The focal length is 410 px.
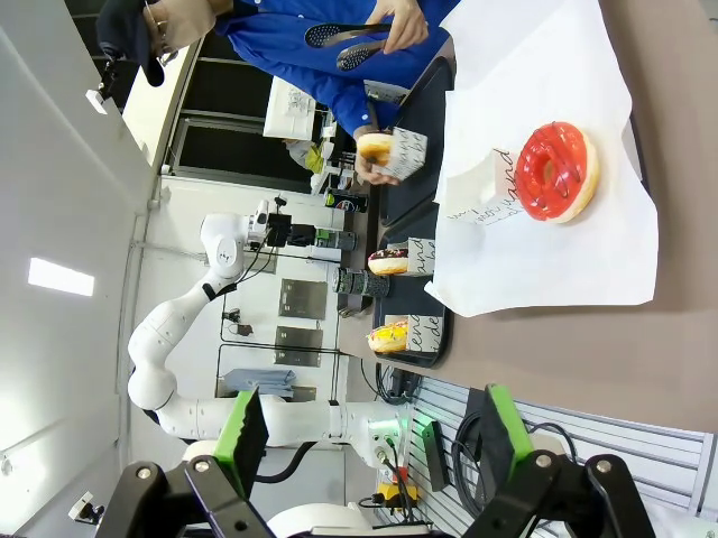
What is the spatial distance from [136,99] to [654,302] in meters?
3.124

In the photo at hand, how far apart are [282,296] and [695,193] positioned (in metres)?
2.711

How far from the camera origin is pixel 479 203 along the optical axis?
0.395 m

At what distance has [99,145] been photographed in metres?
2.023

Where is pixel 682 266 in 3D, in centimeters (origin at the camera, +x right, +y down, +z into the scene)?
(22.7, -1.1, 21.7)

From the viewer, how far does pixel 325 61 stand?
0.704m

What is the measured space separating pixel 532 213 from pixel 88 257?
2477mm

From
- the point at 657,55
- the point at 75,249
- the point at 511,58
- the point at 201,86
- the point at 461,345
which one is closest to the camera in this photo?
the point at 657,55

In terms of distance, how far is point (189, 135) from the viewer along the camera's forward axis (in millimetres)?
2689

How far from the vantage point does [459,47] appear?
490 mm

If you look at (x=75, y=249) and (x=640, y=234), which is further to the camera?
(x=75, y=249)

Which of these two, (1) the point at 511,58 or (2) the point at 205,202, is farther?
(2) the point at 205,202

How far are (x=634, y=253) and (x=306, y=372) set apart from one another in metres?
2.739

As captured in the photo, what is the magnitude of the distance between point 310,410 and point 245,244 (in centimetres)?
42.9

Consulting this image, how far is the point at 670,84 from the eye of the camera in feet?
0.702

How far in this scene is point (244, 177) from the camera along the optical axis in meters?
2.757

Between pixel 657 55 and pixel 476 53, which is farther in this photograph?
pixel 476 53

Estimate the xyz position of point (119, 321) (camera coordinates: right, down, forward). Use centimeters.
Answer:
(-162.4, 27.4, 252.6)

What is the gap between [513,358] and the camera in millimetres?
408

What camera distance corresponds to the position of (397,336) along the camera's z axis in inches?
23.16

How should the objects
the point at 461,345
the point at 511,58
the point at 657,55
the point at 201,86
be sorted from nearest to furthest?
the point at 657,55, the point at 511,58, the point at 461,345, the point at 201,86

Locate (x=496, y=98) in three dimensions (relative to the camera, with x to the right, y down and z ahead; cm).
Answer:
(16.8, -21.6, 42.8)

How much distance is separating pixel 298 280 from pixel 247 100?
1.373 meters
